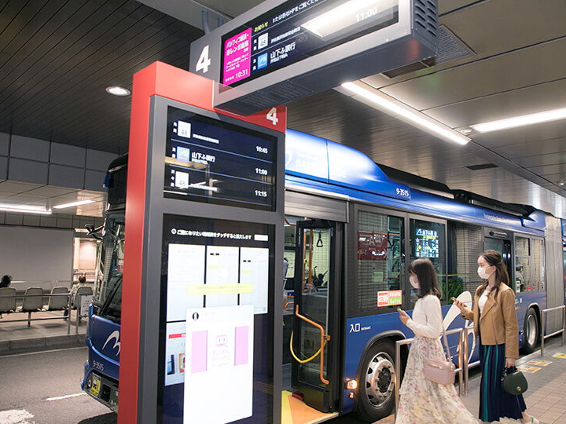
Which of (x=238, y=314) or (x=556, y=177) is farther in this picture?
(x=556, y=177)

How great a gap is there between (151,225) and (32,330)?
415 inches

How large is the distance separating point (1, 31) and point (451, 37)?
14.6ft

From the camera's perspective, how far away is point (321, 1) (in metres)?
2.36

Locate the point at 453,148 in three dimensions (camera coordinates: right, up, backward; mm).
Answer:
(2926, 1096, -7349)

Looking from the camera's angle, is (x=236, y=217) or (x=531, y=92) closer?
(x=236, y=217)

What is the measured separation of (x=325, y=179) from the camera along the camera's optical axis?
491cm

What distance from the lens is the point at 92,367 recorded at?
188 inches

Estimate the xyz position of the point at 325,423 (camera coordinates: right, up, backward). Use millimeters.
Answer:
(531, -2620, -5355)

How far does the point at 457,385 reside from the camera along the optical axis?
6807mm

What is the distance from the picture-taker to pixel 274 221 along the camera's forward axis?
3.13 m

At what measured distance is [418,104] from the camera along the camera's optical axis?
5411 millimetres

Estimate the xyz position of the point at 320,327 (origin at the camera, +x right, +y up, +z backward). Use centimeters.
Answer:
(42, -131, -489)

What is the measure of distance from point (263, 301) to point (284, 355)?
5056mm

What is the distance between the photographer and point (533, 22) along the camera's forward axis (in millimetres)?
3419

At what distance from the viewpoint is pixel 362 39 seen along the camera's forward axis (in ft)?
7.13

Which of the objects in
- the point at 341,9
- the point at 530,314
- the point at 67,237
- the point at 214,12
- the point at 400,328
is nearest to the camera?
the point at 341,9

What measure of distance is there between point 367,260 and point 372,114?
80.5 inches

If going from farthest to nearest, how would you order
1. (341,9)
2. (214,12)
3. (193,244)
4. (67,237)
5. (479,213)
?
(67,237) → (479,213) → (214,12) → (193,244) → (341,9)

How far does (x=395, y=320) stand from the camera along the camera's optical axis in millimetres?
5594

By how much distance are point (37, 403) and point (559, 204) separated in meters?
13.5

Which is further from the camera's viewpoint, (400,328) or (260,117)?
(400,328)

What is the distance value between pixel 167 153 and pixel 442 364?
3312 millimetres
